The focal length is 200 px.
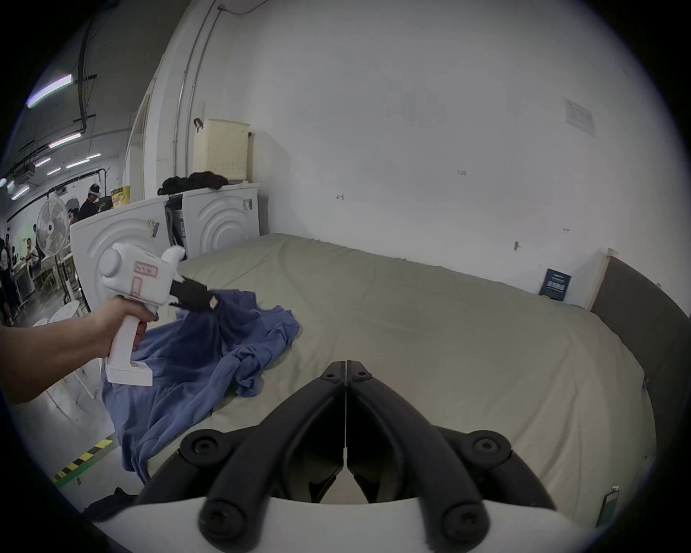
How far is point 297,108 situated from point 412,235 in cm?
111.8

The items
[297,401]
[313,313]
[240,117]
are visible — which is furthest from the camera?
[240,117]

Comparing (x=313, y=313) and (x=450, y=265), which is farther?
(x=450, y=265)

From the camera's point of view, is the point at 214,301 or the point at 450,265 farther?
the point at 450,265

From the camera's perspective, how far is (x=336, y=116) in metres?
0.948

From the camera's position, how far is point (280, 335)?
15.78 inches

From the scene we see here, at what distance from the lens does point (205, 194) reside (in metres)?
0.914

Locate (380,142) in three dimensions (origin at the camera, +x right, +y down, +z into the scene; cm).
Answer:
(18.3, -70.1, 90.7)

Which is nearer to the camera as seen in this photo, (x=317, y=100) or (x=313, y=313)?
(x=313, y=313)

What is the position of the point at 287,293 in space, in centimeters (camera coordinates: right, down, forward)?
(-17.6, 5.1, 59.8)

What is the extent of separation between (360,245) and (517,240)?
0.857 meters

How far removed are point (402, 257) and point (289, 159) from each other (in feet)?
3.218

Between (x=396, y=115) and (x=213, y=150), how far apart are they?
3.820ft

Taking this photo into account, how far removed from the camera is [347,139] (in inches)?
38.63

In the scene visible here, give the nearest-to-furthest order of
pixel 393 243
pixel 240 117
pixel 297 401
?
pixel 297 401
pixel 393 243
pixel 240 117

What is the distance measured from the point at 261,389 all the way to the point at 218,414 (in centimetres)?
9.2

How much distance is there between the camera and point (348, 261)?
888 millimetres

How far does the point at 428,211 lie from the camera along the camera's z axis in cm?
93.0

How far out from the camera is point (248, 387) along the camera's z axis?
28.8 centimetres

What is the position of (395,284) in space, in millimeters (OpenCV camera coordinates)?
(176, 29, 704)

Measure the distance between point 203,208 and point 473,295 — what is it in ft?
4.524

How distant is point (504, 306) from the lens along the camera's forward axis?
1.927 feet

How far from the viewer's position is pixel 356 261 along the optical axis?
89.6cm
